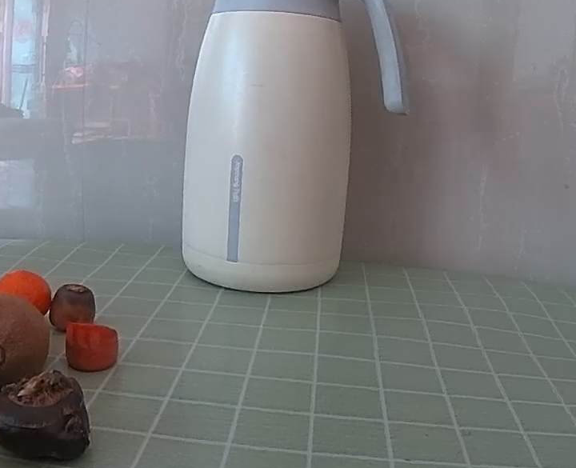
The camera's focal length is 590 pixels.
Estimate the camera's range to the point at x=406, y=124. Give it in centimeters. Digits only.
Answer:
53.4
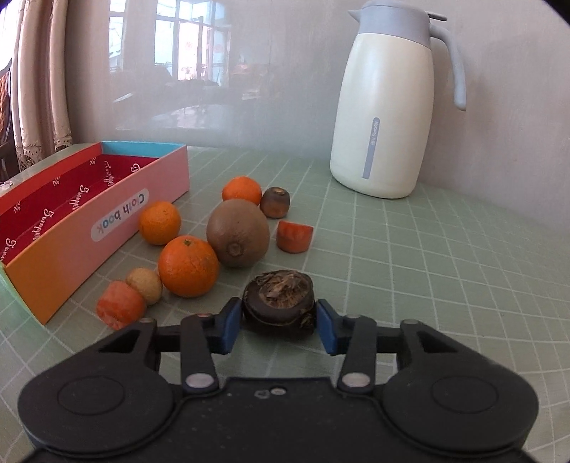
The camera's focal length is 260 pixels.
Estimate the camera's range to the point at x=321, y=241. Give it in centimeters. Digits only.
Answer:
23.8
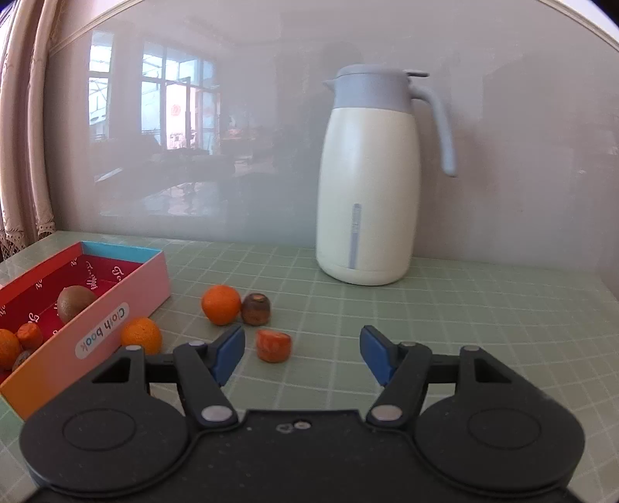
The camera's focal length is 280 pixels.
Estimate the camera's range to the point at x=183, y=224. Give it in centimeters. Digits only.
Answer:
51.4
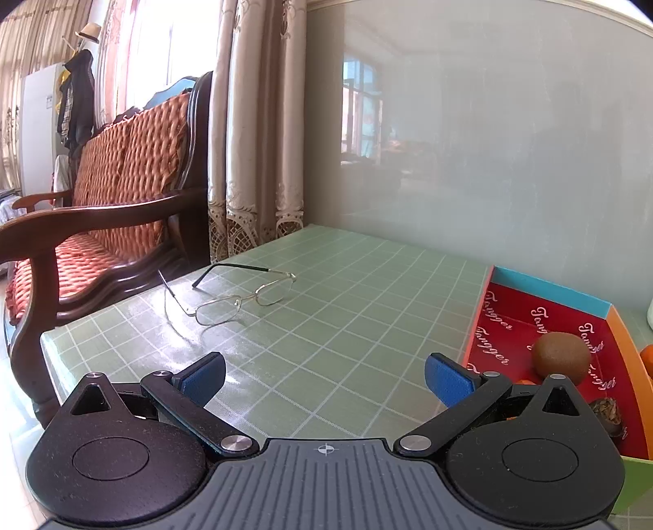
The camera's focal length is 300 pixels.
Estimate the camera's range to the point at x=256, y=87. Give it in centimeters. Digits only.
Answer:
50.5
